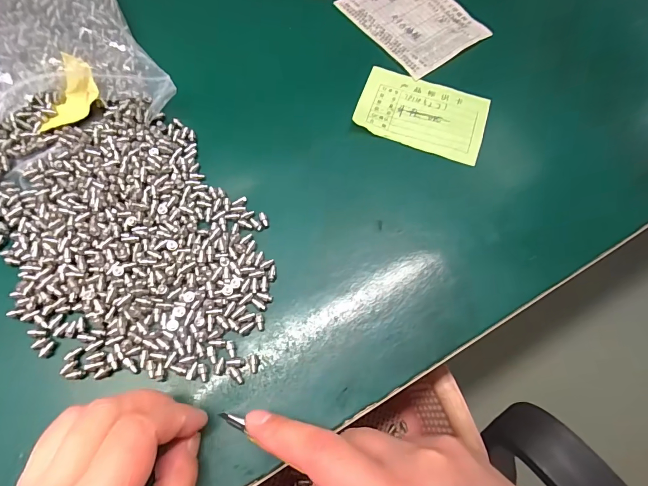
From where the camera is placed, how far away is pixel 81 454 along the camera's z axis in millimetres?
154

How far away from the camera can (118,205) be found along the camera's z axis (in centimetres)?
25.1

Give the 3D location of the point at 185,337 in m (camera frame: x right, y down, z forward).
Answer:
(-0.080, 0.055, 0.220)

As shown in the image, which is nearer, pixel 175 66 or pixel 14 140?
pixel 14 140

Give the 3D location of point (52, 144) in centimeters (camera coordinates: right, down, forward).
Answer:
(-19.0, -6.9, 26.6)

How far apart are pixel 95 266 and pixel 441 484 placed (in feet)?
0.727

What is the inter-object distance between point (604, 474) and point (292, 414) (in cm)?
28.9

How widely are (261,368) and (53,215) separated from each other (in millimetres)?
167

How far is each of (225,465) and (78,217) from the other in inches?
6.94

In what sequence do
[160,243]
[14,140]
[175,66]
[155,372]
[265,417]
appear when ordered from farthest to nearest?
[175,66] → [14,140] → [160,243] → [155,372] → [265,417]

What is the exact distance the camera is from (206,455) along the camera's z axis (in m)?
0.202

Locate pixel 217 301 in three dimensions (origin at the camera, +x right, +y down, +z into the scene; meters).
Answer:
(-0.064, 0.036, 0.229)

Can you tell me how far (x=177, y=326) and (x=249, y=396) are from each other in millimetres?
59

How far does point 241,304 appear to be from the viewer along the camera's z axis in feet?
0.755

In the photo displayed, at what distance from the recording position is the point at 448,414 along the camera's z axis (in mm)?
298

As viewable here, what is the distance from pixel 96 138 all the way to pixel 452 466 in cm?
29.2

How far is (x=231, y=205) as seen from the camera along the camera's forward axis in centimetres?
25.7

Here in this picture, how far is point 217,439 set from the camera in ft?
0.675

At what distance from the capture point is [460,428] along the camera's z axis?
0.292 m

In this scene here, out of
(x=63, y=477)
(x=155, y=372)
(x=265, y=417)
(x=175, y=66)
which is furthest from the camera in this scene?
(x=175, y=66)

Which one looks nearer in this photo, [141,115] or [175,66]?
[141,115]

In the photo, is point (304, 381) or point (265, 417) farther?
point (304, 381)

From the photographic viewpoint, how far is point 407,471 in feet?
0.521
